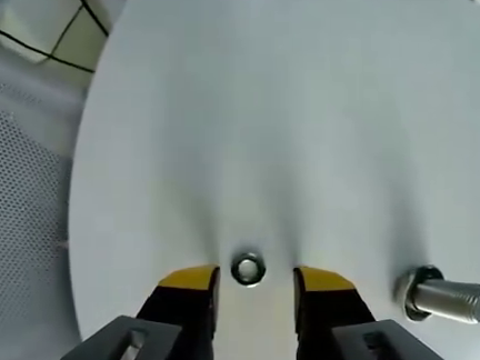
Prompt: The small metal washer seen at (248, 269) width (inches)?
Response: Around 0.7 inches across.

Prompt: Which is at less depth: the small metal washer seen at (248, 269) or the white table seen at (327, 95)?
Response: It looks like the small metal washer is nearer.

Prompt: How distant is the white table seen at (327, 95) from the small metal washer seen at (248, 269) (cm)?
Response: Approximately 12.3 centimetres.

